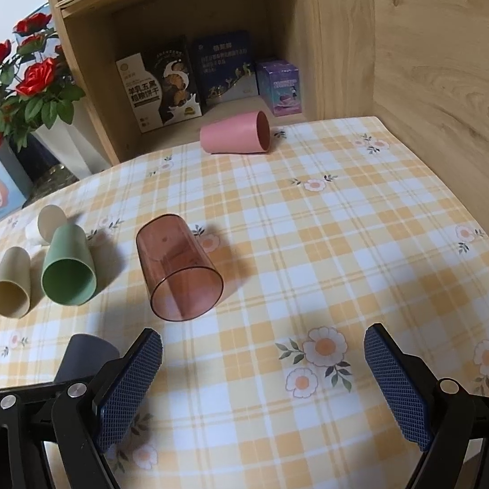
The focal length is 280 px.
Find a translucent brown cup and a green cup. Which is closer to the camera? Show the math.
Translucent brown cup: at (184, 283), depth ≈ 22.8 cm
Green cup: at (69, 271), depth ≈ 31.1 cm
Compare the depths: 22.8 < 31.1
Answer: translucent brown cup
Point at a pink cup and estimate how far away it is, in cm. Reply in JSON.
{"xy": [241, 133], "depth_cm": 40.0}
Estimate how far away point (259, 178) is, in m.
0.39
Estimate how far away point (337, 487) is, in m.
0.15
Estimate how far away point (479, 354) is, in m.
0.20
